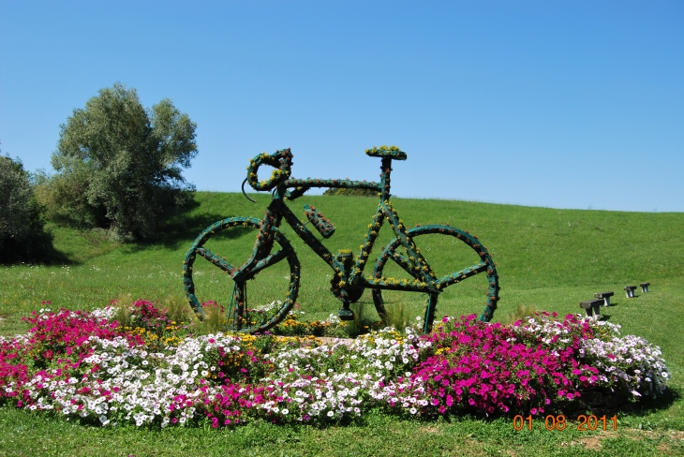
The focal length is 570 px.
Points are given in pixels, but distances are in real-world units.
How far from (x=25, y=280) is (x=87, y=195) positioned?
67.3ft

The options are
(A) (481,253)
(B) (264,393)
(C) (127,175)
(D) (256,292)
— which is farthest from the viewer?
(C) (127,175)

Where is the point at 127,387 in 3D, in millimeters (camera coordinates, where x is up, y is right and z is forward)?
(-1955, -2635, 6984)

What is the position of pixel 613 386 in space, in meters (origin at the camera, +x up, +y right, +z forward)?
(-1.97, 3.39, 7.10)

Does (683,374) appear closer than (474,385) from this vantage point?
No

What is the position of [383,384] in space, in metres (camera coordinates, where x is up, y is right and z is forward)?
(-1.96, 0.52, 7.11)

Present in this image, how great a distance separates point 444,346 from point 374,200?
3830 centimetres

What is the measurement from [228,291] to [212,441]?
13.1 metres

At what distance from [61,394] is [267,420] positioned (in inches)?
100

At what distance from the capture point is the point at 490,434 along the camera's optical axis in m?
6.12

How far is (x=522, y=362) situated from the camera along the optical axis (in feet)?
22.9

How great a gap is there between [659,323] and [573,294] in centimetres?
591

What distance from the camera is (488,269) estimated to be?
29.6 feet

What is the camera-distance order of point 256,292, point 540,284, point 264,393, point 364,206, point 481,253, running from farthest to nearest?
point 364,206, point 540,284, point 256,292, point 481,253, point 264,393

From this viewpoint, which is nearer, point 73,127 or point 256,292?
point 256,292

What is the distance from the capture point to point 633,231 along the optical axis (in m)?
34.9

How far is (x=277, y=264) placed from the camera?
30.4 m

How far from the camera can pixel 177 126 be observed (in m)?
39.7

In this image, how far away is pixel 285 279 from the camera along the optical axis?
914 inches

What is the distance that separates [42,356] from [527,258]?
25.6 meters

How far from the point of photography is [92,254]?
117 ft

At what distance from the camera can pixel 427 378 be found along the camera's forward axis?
22.5 ft

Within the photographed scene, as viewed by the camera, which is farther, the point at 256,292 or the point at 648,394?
the point at 256,292
